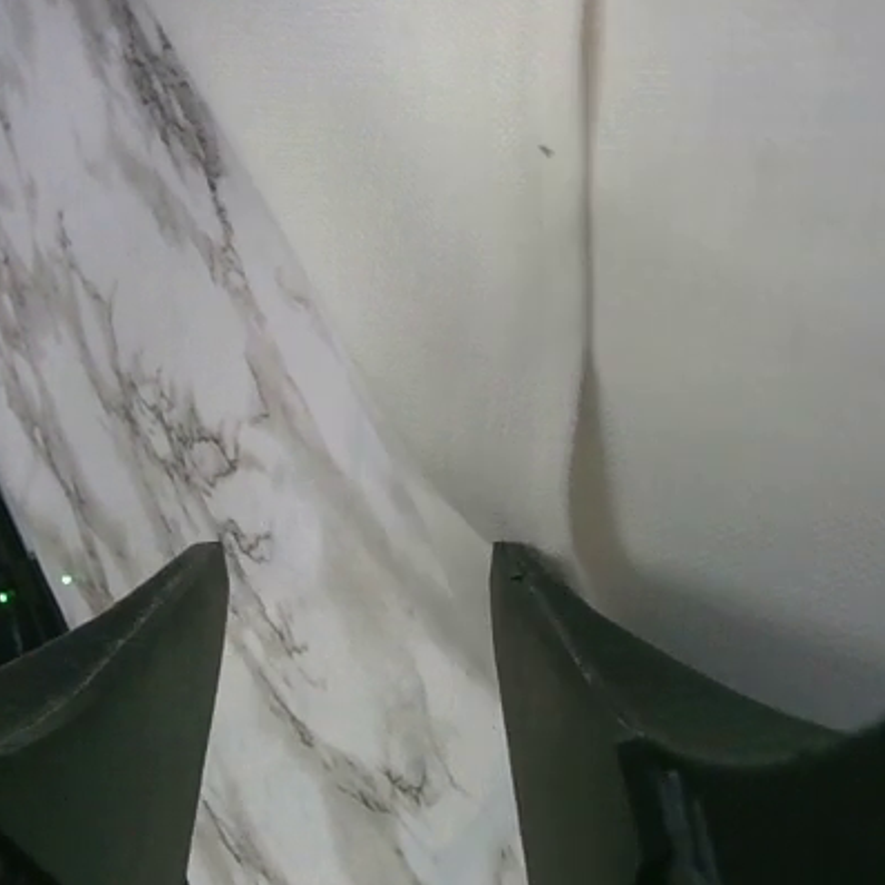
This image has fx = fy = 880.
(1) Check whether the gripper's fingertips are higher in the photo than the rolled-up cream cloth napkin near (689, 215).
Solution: no
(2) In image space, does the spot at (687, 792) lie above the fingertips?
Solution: no
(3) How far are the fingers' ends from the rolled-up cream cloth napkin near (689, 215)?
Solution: approximately 76 millimeters
